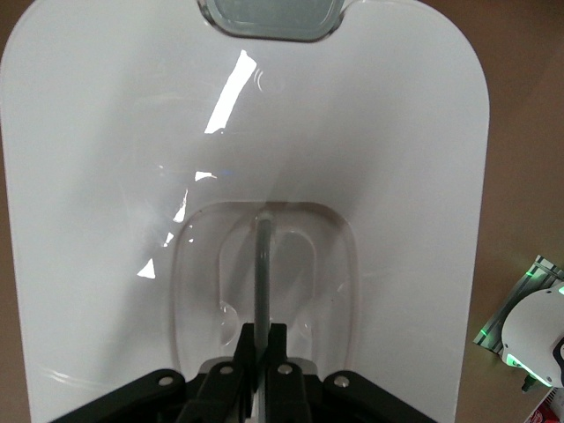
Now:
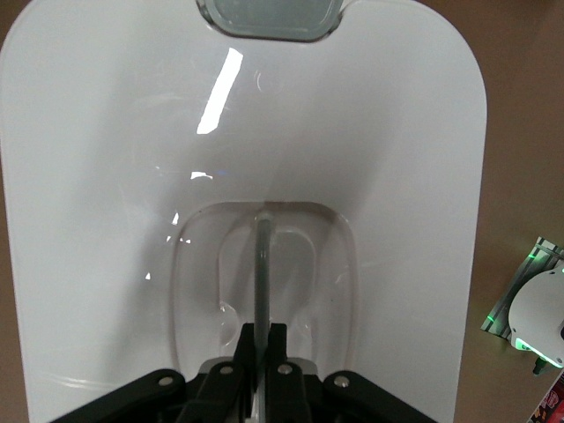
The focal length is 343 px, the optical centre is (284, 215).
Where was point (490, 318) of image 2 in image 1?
[483, 332]
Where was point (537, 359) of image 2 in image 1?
[526, 377]
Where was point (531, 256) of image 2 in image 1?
[529, 274]
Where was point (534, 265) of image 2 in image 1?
[531, 283]
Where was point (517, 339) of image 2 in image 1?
[509, 355]
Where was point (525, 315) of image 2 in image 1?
[518, 331]
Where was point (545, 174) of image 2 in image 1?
[549, 193]
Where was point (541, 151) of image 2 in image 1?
[547, 170]
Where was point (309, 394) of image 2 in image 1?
on the gripper
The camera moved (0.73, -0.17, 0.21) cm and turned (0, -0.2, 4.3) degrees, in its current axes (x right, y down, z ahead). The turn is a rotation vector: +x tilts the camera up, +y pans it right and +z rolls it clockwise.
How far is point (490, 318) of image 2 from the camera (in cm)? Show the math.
Match in image 1: (483, 332)
Lens distortion: small
Corrected for the turn = (483, 332) rotated by (0, 0.2, -4.3) degrees = (493, 317)
Shift in x = 493 - 490 = 3 px, too small to triangulate
Estimated depth ≈ 62.2 cm
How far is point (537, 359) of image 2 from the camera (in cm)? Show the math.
Match in image 1: (526, 377)
Lens distortion: small
Corrected for the turn = (526, 377) rotated by (0, 0.2, -4.3) degrees = (539, 359)
Shift in x = 539 - 537 = 2 px, too small to triangulate
Estimated depth ≈ 66.9 cm
